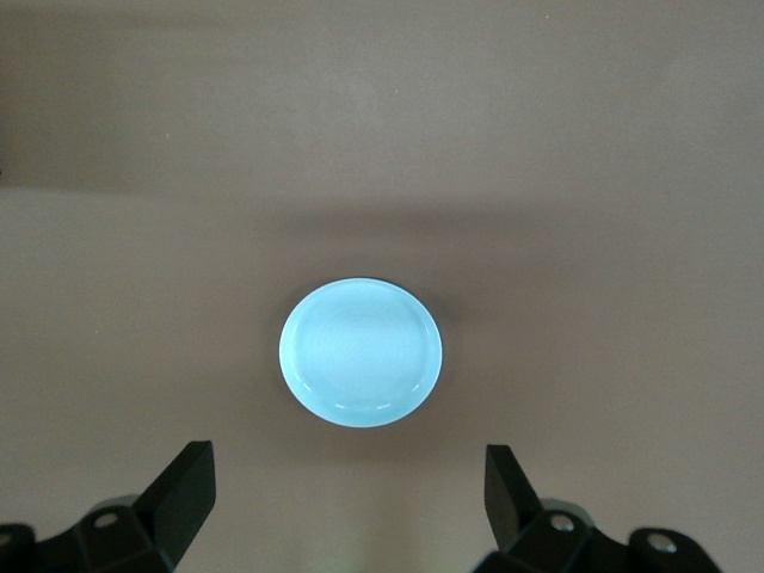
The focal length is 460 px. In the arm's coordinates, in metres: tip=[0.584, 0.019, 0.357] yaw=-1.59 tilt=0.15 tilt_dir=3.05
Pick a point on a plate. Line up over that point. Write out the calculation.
Plate: pixel (359, 349)
Going straight down, the gripper lands at: (375, 258)
Offset right in the image ≈ -0.020 m
Offset up in the image ≈ -0.106 m
Image right, in the arm's axes = (cos(yaw), sin(yaw)) = (cos(-1.59), sin(-1.59)) = (-0.019, -1.000)
Image up, in the arm's axes = (-sin(yaw), cos(yaw)) = (1.000, -0.019)
Move = offset right × image right + offset up × image up = -0.020 × (-0.019, -1.000) + (-0.106) × (1.000, -0.019) = (-0.106, 0.022) m
Goal = tip + move = (0.584, 0.019) + (-0.106, 0.022) = (0.478, 0.041) m
Length of the move = √((-0.106)² + 0.022²) = 0.108 m
Lined up to begin with (within 0.02 m)? 0.108 ≥ 0.02, so no
